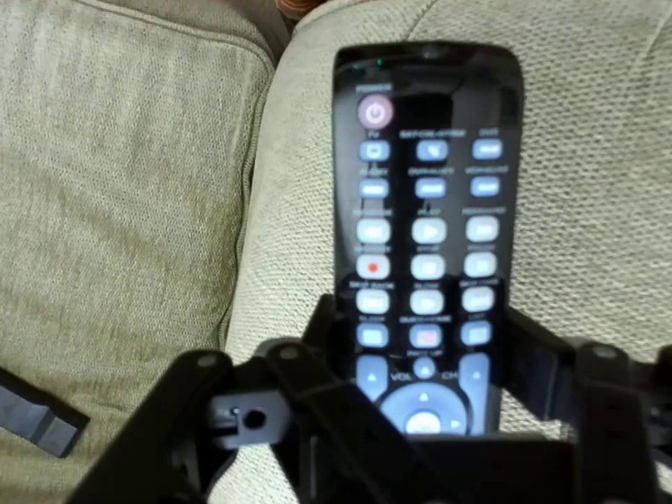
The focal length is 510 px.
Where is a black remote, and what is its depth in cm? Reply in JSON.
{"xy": [428, 95], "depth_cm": 12.7}
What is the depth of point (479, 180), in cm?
13.4
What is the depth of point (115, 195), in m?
0.47
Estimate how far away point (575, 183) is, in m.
0.21
